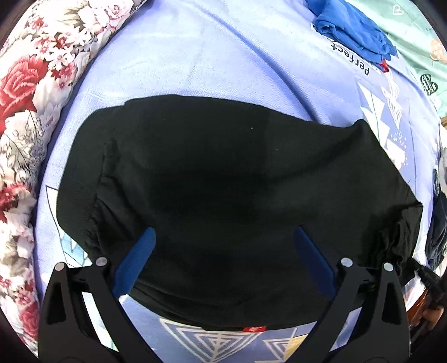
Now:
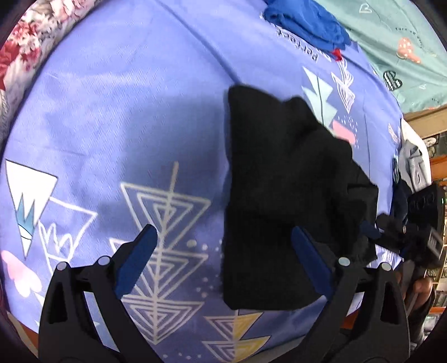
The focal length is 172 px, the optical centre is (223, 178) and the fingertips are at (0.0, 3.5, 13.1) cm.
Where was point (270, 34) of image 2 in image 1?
[325, 48]
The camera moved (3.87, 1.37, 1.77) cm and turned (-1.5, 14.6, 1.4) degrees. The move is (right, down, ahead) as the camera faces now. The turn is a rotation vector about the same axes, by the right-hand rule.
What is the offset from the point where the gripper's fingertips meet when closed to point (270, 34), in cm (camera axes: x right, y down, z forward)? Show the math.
In image 1: (325, 48)
Lens distortion: too large to triangulate
Estimated depth ≈ 17.7 cm
Right of the camera ≈ 6.9 cm
Down from the camera ≈ -21.1 cm
From the fingertips = (right, down, depth) - fingertips = (6.9, -21.1, 17.7) - (0.0, 3.5, 13.1) = (6.9, -24.6, 4.6) cm
Between the fingers? no
